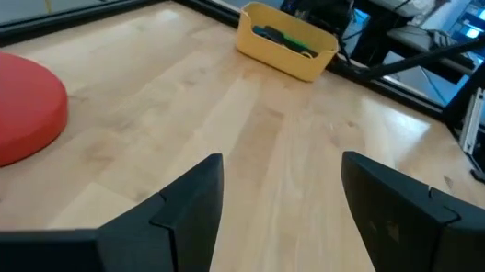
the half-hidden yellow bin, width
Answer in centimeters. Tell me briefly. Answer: My estimate is 18.5 cm.
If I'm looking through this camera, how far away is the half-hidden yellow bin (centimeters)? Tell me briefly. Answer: The depth is 66.4 cm.
